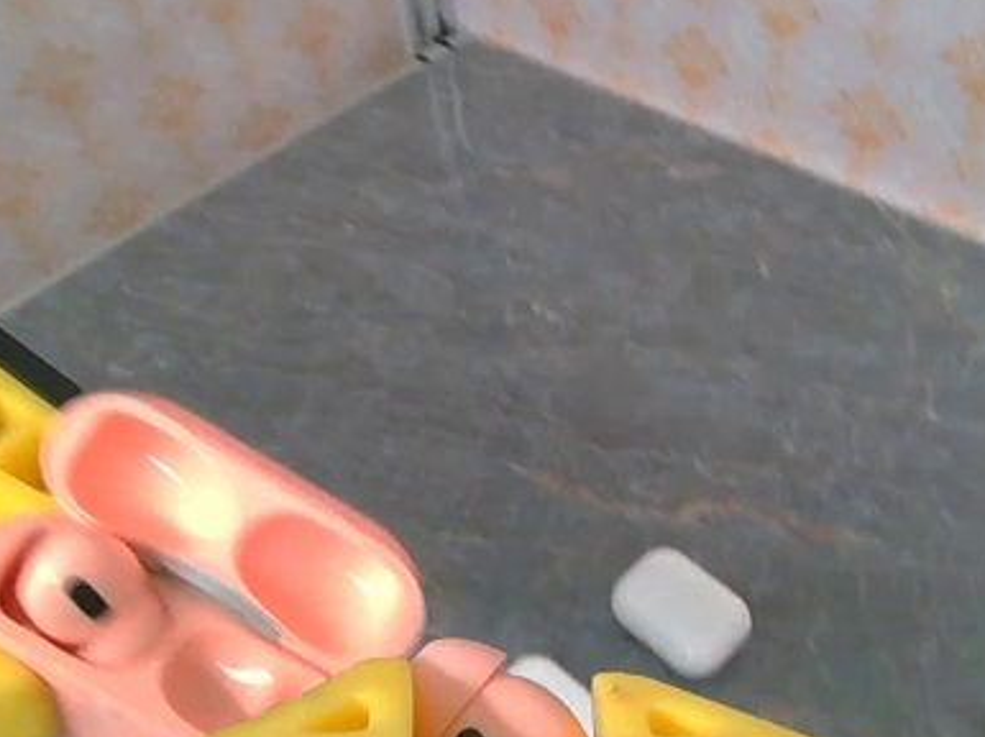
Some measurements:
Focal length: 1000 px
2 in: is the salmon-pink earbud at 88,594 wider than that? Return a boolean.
False
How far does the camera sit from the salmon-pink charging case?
About 5.8 in.
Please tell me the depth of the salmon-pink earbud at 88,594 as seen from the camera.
About 5.3 in.
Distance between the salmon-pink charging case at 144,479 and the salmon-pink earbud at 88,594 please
About 0.8 in.
